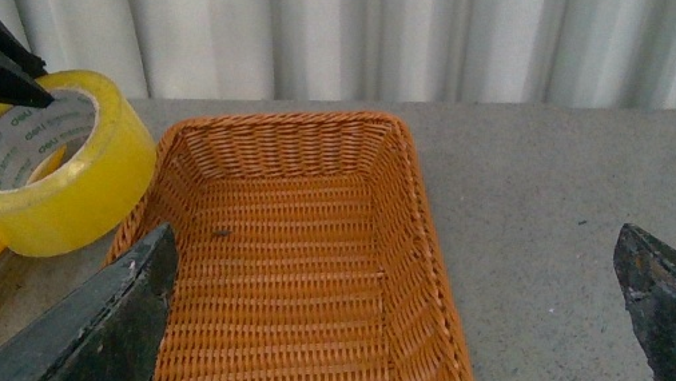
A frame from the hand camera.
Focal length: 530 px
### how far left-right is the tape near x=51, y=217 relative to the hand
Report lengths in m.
left 0.166

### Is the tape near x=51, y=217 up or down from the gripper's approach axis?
down

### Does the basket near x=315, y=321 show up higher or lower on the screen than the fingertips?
lower

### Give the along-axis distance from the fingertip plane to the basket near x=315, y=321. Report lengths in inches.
7.4

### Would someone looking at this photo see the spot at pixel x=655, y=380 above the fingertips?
no

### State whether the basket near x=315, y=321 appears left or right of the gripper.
left

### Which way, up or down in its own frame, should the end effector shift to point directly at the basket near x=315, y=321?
down

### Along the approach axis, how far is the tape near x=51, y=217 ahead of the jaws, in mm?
145

